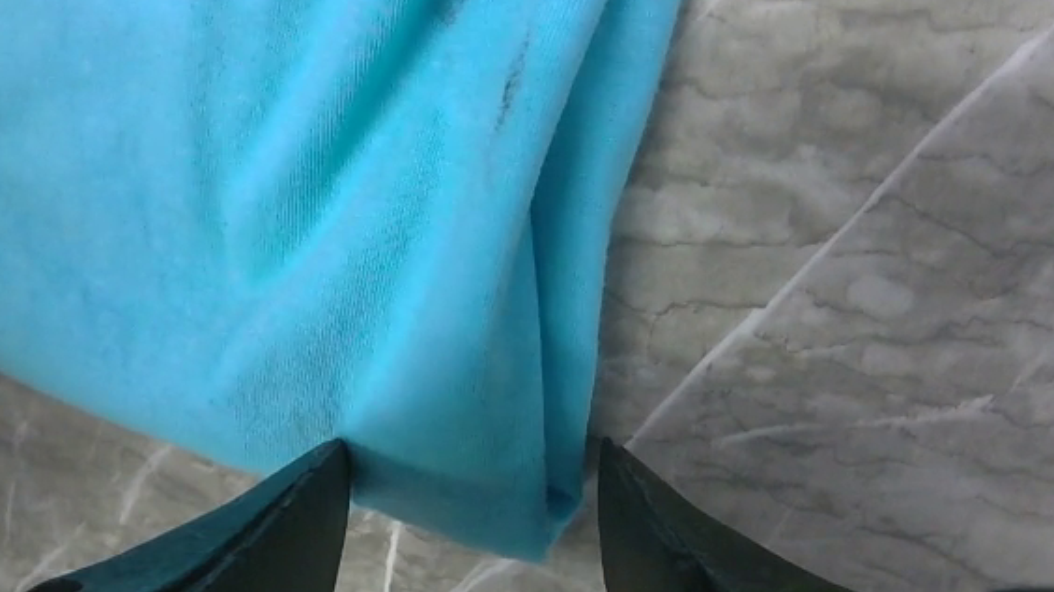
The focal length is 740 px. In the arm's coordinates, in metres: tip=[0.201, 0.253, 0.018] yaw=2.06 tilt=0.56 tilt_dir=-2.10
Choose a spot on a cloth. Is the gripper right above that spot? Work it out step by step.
Cloth: at (264, 193)
Spot straight below the gripper: (470, 462)
Error right in the image ≈ -0.036 m
Error up in the image ≈ 0.053 m
Image right, in the arm's axes = (cos(yaw), sin(yaw)) = (cos(2.06), sin(2.06)) = (-0.470, 0.883)
Image up, in the arm's axes = (-sin(yaw), cos(yaw)) = (-0.883, -0.470)
Move = error right * image right + error up * image up = -0.036 * (-0.470, 0.883) + 0.053 * (-0.883, -0.470) = (-0.030, -0.057) m
Goal = tip + move = (0.201, 0.253) + (-0.030, -0.057) = (0.171, 0.196) m
Distance to move = sqrt((-0.030)^2 + (-0.057)^2) = 0.064 m
Lined up (within 0.02 m)? 0.064 >= 0.02, so no
